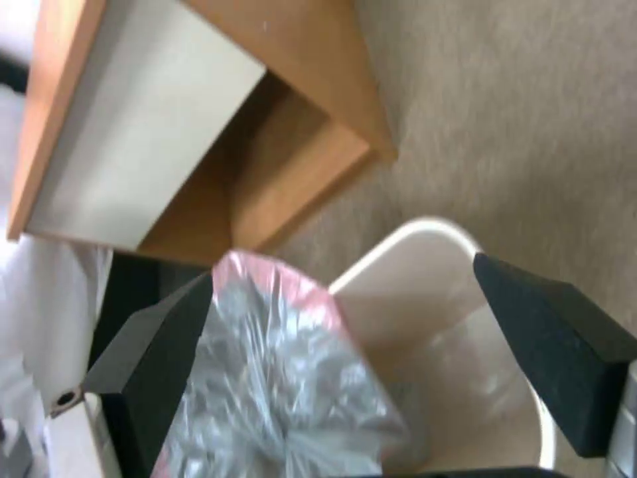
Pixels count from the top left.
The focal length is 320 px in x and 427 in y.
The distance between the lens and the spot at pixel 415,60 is 547 millimetres.
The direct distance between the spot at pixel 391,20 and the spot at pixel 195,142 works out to 402 millimetres.
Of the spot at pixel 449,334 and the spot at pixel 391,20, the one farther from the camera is the spot at pixel 391,20.
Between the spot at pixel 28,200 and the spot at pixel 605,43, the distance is 696 millimetres.
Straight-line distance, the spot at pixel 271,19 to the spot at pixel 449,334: 384 millimetres.
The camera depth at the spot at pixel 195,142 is 403 millimetres.
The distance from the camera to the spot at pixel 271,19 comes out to 369 millimetres.
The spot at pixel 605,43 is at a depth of 377 millimetres.
